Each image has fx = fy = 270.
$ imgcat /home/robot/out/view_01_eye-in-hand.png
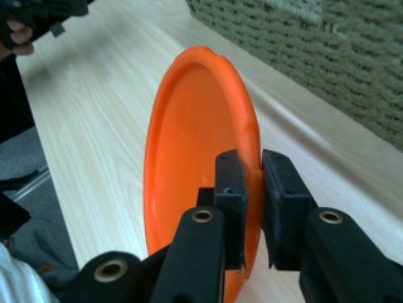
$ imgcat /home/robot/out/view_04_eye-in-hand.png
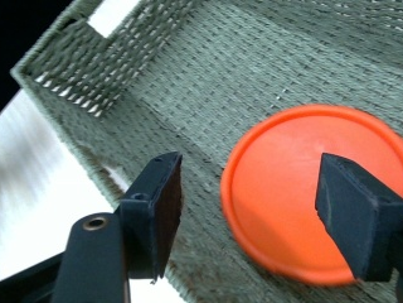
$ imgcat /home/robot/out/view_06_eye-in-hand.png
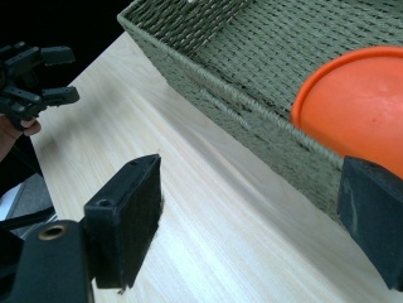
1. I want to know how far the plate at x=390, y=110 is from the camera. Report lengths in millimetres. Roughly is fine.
227 mm
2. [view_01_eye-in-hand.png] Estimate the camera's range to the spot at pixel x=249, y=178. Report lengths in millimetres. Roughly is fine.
89 mm
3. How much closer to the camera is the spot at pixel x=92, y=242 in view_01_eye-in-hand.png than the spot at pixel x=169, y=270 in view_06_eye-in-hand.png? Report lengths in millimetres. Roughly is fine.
43 mm
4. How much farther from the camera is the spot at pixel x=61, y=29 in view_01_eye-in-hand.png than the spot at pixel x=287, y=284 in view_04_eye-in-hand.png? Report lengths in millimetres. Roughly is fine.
286 mm
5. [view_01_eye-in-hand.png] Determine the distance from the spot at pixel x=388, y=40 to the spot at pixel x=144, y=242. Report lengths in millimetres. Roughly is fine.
216 mm
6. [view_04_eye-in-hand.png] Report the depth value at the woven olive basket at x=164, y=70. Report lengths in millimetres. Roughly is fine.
360 mm
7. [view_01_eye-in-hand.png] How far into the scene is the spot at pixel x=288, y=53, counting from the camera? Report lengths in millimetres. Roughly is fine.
231 mm
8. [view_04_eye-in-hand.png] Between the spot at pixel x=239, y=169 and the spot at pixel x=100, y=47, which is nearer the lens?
the spot at pixel x=239, y=169
